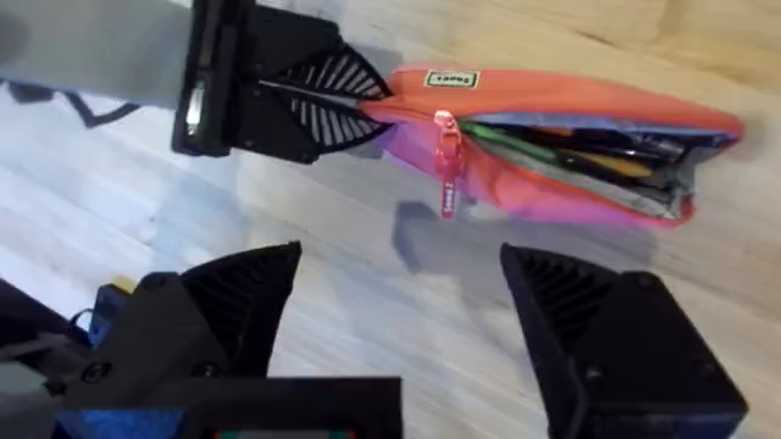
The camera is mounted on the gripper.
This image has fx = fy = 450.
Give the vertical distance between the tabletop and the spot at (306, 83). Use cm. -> 11.0 centimeters
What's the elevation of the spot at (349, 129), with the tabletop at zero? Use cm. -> 8.1 centimeters
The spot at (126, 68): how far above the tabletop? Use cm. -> 16.4 centimeters
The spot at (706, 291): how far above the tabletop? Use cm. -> 0.0 centimeters
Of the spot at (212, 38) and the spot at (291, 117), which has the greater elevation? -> The spot at (212, 38)
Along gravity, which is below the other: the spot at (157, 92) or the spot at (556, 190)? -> The spot at (556, 190)
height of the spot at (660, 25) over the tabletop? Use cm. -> 0.0 centimeters
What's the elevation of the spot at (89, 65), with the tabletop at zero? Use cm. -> 17.7 centimeters
